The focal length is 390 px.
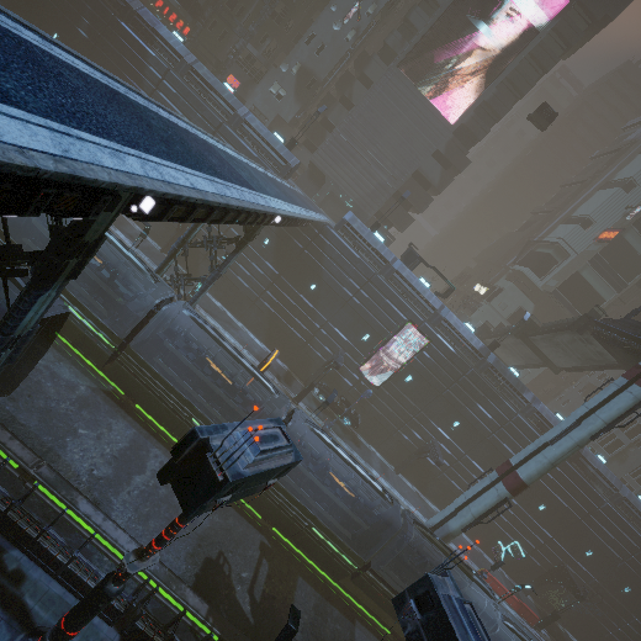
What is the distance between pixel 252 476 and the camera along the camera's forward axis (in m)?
7.40

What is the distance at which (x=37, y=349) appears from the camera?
14.2m

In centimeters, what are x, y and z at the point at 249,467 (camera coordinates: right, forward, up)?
(-135, 742, -279)

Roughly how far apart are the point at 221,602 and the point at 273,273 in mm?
24635

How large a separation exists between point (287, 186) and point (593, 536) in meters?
42.2

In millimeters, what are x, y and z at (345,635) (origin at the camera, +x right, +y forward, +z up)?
(1274, 20186, -16184)

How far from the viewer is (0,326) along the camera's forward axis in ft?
28.4

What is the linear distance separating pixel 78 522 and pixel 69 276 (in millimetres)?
10625

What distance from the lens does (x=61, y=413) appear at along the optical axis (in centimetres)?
1747

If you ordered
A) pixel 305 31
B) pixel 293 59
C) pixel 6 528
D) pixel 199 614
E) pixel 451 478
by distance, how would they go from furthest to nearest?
pixel 305 31, pixel 293 59, pixel 451 478, pixel 199 614, pixel 6 528

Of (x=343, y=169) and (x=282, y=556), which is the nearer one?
(x=282, y=556)

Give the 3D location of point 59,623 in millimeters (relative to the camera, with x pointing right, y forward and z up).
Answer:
(-6543, 9725, -7583)

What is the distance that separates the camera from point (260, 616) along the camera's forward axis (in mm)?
17404

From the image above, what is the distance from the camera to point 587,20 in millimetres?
40753

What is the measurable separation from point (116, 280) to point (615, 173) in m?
61.3

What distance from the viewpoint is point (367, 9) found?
40.9m

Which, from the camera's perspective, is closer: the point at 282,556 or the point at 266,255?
the point at 282,556

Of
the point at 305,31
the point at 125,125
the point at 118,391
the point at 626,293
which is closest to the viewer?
the point at 125,125

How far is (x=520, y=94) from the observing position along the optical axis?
42.7 m

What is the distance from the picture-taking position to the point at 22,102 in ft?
15.4

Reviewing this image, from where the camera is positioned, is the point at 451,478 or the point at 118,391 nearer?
the point at 118,391

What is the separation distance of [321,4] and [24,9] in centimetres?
2946

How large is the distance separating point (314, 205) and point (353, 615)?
3340cm
